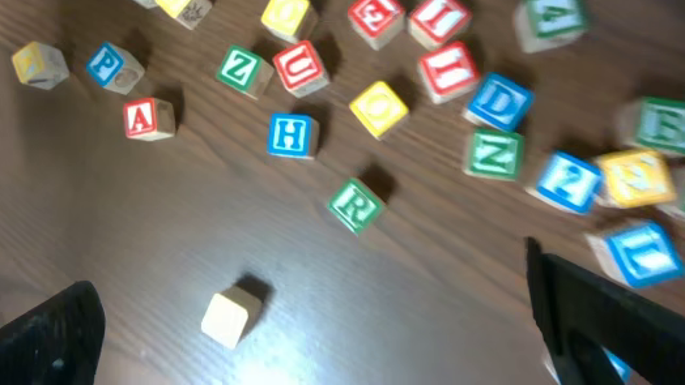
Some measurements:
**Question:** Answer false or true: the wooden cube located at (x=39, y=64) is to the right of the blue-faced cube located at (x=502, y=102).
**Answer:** false

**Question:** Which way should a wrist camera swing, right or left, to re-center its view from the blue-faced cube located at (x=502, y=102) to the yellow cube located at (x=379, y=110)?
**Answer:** left

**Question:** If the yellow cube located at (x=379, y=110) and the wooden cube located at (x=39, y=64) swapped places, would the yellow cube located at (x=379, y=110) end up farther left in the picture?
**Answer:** yes

